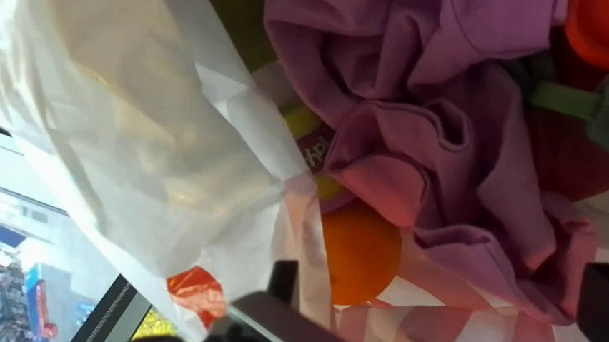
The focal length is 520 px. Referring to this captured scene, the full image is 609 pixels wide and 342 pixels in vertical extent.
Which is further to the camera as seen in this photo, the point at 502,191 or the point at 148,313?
the point at 148,313

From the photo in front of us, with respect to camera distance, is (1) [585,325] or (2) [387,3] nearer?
(1) [585,325]

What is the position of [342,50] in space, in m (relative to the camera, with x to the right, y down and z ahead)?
(0.016, -0.051, 0.227)

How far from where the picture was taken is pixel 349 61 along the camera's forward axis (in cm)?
22.6

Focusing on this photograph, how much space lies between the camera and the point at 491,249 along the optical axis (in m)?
0.193

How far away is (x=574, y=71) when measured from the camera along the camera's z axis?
0.664ft

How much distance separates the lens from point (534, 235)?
203 mm

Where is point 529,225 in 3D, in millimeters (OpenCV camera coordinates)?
(90, 22, 203)

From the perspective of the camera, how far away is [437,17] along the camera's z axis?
197mm

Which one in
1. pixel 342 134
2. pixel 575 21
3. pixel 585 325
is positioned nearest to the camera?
pixel 585 325

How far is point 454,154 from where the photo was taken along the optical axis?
0.209 metres

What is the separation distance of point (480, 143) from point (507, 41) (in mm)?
44

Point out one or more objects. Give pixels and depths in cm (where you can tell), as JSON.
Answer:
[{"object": "purple cloth", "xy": [440, 89], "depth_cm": 21.6}, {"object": "tub", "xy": [314, 154]}, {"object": "plastic bag", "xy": [119, 126]}]

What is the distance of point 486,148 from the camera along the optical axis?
0.699 feet

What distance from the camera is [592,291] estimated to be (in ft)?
0.482

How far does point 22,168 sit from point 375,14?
1.564 m

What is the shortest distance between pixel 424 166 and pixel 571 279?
76 millimetres

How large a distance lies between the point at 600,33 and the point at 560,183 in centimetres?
6.4
